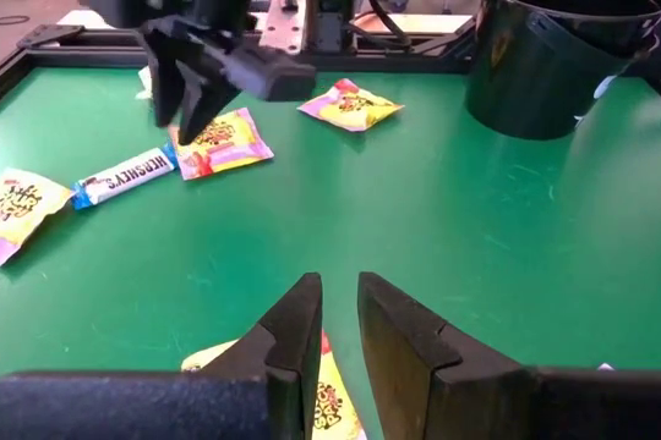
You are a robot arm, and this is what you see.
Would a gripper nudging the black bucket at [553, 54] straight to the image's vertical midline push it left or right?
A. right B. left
B. left
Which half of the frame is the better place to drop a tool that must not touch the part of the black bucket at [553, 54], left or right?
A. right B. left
B. left
